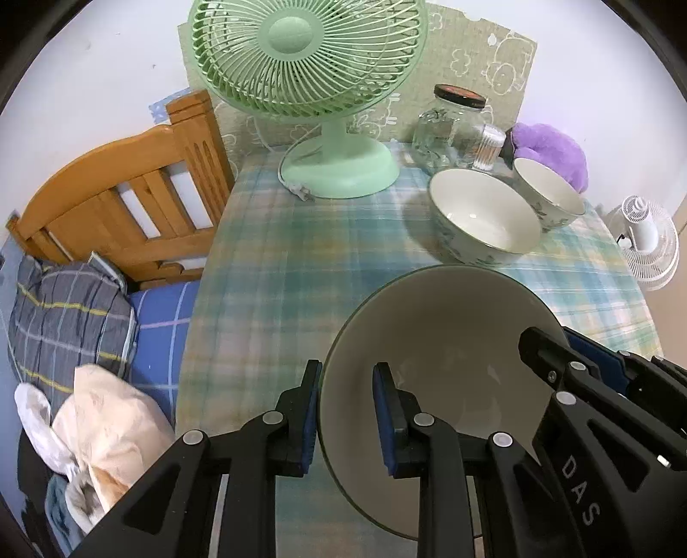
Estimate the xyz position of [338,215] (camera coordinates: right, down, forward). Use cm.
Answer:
(-0.9, -9.9, 30.2)

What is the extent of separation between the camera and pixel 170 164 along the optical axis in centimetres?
36.9

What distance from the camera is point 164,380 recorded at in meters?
0.477

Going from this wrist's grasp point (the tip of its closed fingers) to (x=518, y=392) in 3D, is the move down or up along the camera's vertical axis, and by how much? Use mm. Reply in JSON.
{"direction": "down", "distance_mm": 18}

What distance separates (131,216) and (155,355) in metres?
0.349

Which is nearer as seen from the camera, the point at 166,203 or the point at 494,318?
the point at 494,318

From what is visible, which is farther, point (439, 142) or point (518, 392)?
point (439, 142)

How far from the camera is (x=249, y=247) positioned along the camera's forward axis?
0.276 m

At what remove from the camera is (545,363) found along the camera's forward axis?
0.088 meters

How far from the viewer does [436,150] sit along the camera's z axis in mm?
310

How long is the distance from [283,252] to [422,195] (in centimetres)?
20.1

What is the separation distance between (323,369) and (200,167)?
466mm

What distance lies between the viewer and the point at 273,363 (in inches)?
8.25

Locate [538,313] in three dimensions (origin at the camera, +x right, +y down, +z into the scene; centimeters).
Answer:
(9.6, 0.7, 10.7)

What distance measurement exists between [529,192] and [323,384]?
13.09 inches

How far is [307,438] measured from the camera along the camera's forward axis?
0.074 meters

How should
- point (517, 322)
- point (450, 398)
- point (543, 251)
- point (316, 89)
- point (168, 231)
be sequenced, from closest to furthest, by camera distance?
point (517, 322) < point (450, 398) < point (316, 89) < point (543, 251) < point (168, 231)

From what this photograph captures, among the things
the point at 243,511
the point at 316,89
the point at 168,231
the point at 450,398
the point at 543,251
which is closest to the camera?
the point at 243,511

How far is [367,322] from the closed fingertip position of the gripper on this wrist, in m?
0.032

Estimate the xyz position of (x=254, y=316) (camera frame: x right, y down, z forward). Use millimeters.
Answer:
(-84, 16, 232)

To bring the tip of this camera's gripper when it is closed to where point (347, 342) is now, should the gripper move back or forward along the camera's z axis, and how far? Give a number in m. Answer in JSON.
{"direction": "back", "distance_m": 0.024}

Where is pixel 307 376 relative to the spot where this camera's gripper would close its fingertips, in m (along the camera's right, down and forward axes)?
(-0.015, -0.004, -0.029)

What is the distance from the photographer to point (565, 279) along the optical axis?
0.260 meters

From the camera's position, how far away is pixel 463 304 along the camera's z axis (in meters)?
0.125

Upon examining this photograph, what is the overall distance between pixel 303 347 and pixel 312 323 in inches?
0.95

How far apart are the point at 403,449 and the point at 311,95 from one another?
0.255 m

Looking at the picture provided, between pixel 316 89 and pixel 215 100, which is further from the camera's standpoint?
pixel 215 100
